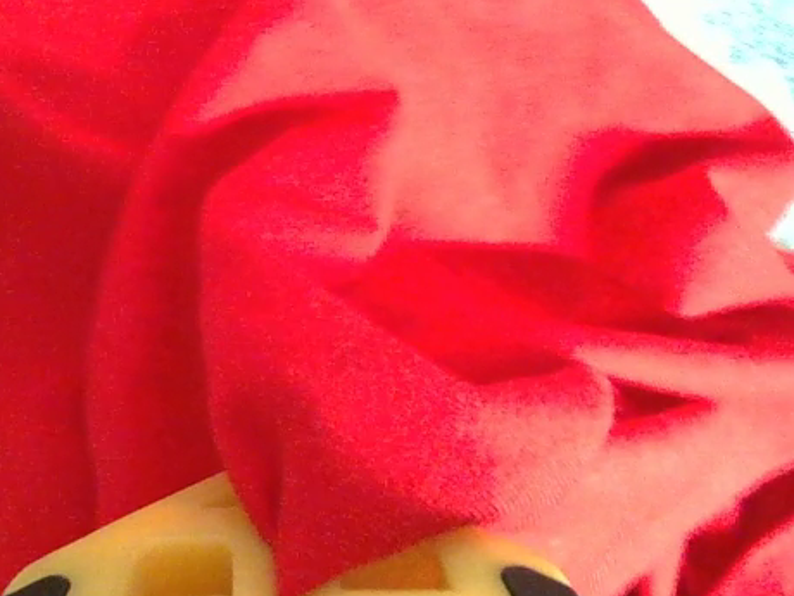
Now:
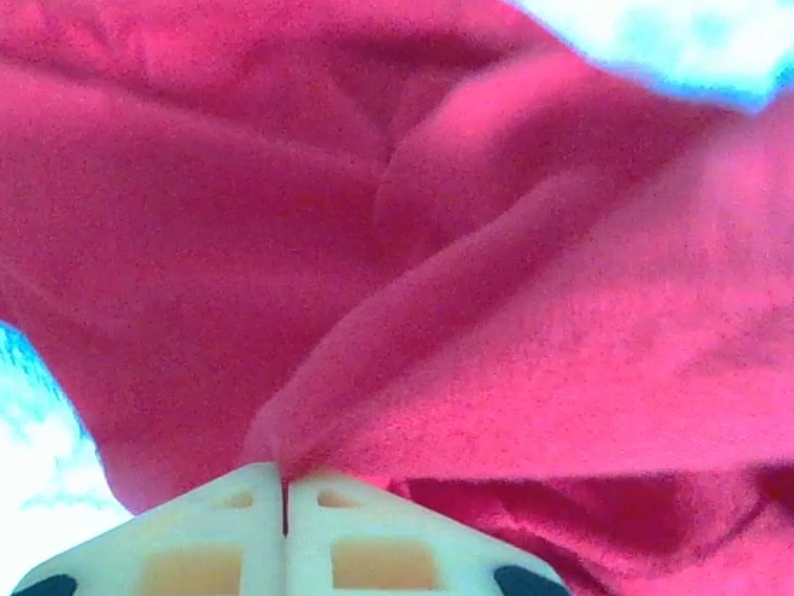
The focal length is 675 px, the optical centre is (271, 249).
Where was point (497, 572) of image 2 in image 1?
on the gripper
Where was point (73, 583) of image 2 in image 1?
on the gripper
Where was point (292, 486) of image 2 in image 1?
on the gripper
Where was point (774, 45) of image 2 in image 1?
out of view
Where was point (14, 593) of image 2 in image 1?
on the gripper
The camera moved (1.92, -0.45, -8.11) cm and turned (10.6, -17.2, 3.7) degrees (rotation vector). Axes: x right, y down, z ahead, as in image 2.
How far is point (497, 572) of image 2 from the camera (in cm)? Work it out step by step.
Same point in image 1: it moves with the camera, so can't triangulate
Estimated depth ≈ 6.3 cm
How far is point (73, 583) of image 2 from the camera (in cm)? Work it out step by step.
Same point in image 1: it moves with the camera, so can't triangulate
Estimated depth ≈ 6.3 cm
